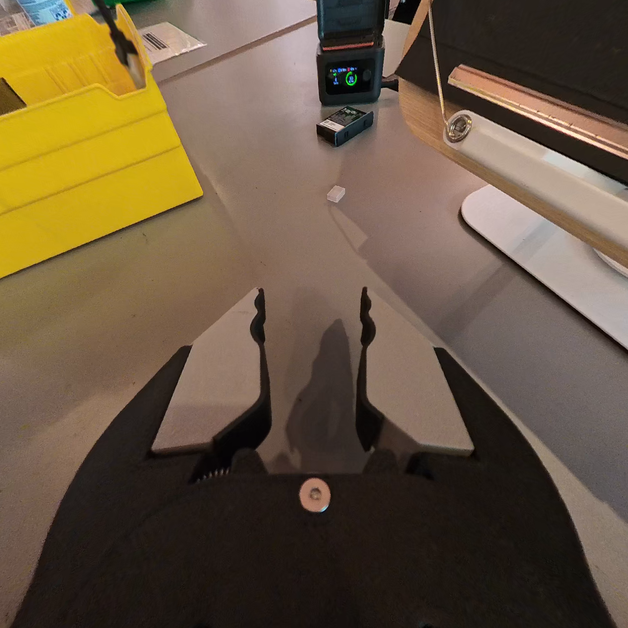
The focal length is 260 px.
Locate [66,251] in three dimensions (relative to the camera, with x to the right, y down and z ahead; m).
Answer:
(-0.238, -0.060, 0.253)

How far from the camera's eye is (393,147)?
28.0 cm

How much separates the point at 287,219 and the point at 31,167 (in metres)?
0.187

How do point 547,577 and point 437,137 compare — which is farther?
point 437,137

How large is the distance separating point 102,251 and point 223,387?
25.8 centimetres

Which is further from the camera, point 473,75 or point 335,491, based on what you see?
point 473,75

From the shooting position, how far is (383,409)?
7.1cm

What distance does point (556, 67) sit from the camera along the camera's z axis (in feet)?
0.358

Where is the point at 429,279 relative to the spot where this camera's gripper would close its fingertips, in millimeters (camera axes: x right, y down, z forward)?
(87, -12, 45)

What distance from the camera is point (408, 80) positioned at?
0.155 metres

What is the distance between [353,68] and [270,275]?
0.273 meters

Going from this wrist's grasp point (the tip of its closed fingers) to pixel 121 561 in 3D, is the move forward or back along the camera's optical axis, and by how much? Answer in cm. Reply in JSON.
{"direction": "back", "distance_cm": 11.1}

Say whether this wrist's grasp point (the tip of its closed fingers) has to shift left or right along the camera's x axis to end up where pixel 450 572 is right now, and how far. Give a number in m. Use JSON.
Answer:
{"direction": "right", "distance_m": 0.022}

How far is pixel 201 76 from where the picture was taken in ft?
1.371

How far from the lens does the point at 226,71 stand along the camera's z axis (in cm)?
41.9

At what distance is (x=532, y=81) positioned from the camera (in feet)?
0.380

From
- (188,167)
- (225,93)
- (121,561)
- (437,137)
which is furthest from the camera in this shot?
(225,93)

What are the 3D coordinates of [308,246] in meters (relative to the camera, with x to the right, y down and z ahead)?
(-0.005, -0.058, 0.226)

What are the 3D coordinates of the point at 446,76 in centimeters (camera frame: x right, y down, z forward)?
(7.1, -12.6, 14.0)

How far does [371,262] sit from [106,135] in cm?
21.8

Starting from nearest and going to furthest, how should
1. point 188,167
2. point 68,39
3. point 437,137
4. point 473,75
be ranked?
point 473,75
point 437,137
point 188,167
point 68,39

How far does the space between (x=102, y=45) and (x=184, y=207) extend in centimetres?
20.7

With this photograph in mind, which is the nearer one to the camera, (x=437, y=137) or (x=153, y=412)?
(x=153, y=412)

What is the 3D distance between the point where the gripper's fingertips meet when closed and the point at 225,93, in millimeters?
405

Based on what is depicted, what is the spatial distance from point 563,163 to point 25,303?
37.1 centimetres

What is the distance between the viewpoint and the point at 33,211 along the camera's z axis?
8.24 inches

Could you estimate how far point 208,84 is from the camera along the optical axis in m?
0.402
